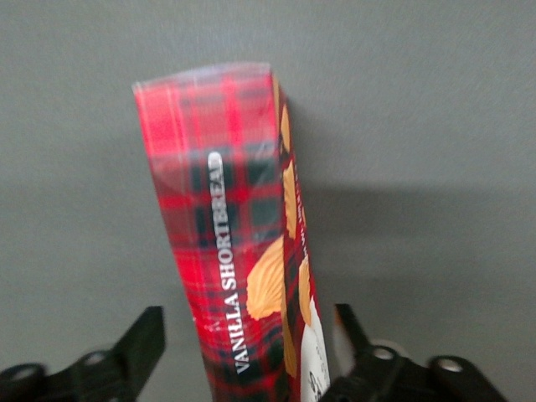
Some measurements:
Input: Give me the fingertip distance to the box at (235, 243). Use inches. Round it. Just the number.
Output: 3
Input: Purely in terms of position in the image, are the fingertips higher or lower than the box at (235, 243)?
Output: lower
